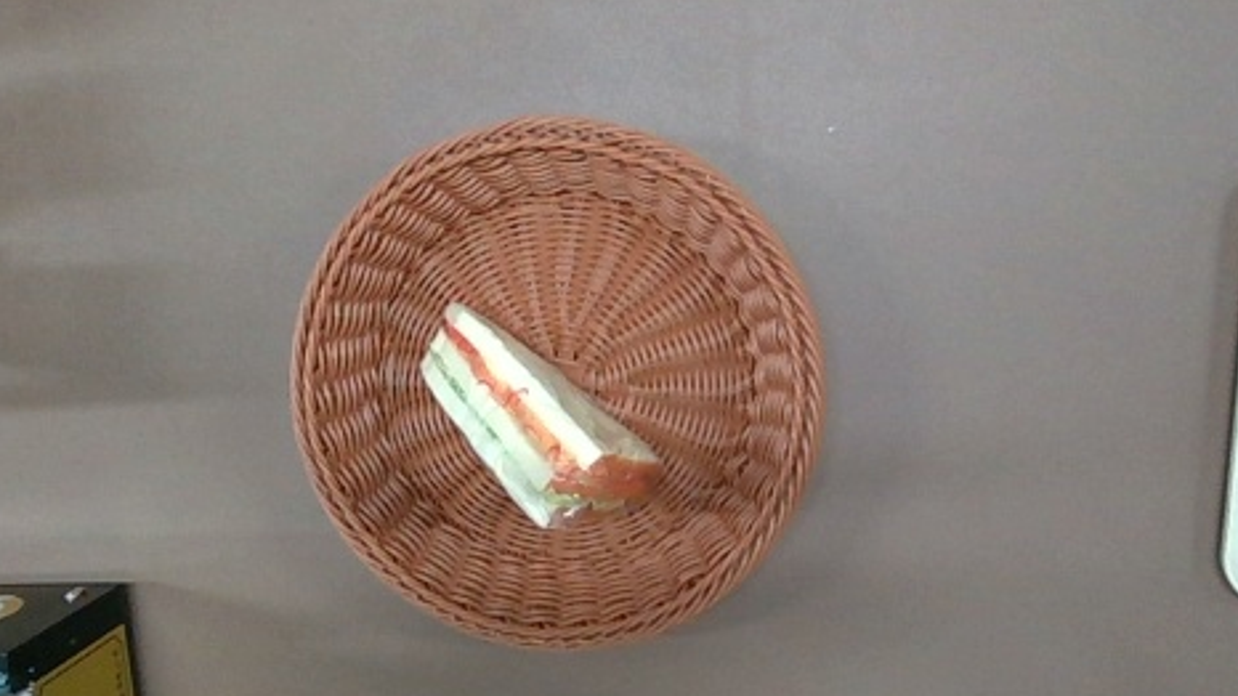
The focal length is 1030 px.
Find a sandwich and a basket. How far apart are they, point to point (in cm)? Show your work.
Sandwich: at (532, 421), depth ≈ 52.2 cm
Basket: at (694, 227), depth ≈ 57.3 cm
Offset in the image plane ≈ 13.6 cm
Depth offset = 57.3 − 52.2 = 5.1 cm
Total distance = √(offset in the image plane² + depth offset²) = √(13.6² + 5.1²) = 14.5 cm
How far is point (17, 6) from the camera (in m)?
0.588
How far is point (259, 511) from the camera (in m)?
0.636
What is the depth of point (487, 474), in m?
0.620
